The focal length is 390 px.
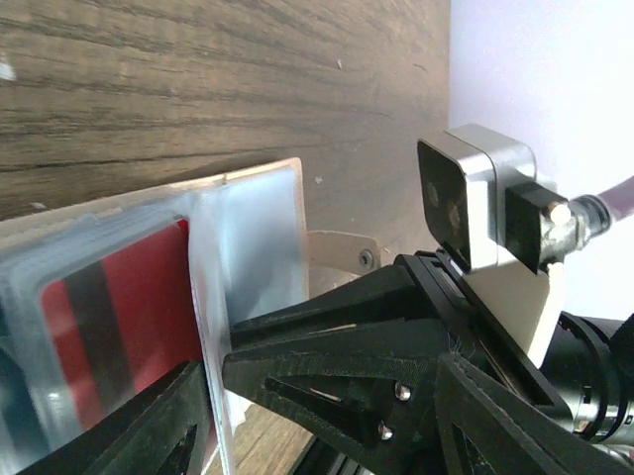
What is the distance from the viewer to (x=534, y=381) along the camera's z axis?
0.121 meters

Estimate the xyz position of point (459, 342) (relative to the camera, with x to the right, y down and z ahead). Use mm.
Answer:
(46, 34, 129)

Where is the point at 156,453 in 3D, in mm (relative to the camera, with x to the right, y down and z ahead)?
(-29, 38, 68)

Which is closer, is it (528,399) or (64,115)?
(64,115)

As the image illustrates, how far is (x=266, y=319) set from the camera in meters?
0.152

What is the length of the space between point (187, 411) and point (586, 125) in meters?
0.705

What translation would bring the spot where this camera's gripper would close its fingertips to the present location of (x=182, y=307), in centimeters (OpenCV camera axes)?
(-4.6, -1.3, 3.2)

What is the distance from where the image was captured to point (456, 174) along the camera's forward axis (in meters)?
0.117

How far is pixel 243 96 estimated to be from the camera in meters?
0.161

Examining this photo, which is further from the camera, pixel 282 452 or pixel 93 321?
pixel 282 452

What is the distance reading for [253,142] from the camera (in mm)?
169

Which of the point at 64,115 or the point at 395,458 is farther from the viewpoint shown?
the point at 395,458

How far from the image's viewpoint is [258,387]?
0.138m

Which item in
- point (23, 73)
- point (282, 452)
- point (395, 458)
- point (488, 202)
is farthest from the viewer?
point (282, 452)

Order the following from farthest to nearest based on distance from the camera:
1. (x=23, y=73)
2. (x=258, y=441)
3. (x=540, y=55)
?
1. (x=540, y=55)
2. (x=258, y=441)
3. (x=23, y=73)

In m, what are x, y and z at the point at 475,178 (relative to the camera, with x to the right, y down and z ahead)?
(0.044, -0.018, 0.112)

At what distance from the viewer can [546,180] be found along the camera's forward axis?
11.3cm

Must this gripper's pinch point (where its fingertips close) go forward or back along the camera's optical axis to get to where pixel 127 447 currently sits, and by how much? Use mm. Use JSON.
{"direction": "back", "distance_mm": 37}

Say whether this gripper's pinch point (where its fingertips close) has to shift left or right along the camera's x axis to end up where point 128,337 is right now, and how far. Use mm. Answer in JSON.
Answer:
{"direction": "left", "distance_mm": 55}

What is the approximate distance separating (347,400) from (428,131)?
0.416 metres

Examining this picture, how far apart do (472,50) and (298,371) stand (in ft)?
2.175

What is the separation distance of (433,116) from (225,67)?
427mm

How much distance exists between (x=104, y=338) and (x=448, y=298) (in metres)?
0.119

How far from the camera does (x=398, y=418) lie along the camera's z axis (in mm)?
134

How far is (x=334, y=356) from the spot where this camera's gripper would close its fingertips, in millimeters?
35

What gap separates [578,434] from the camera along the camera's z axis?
5.99 inches

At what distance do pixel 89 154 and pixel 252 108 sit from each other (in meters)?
0.079
